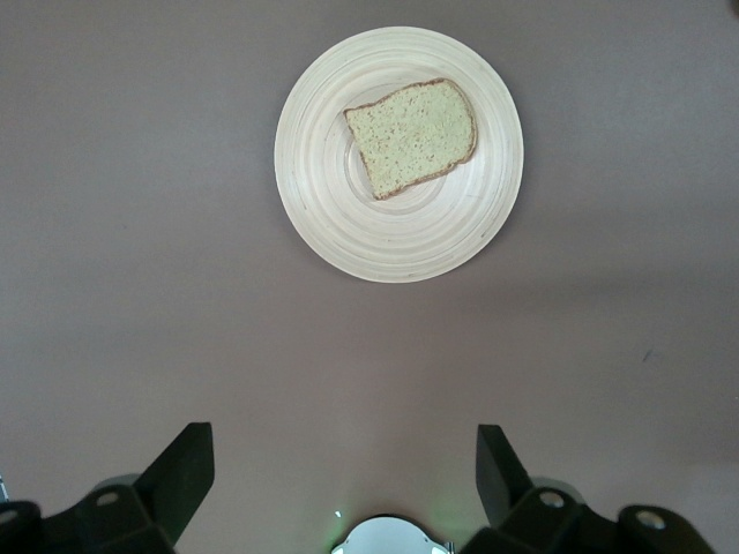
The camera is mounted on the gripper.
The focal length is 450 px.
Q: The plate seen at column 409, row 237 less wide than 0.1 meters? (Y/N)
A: N
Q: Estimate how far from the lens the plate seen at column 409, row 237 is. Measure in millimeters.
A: 581 millimeters
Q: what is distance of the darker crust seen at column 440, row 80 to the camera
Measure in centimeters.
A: 51.8 centimeters
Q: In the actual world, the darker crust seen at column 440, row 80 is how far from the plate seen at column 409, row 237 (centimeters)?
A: 19.0 centimeters
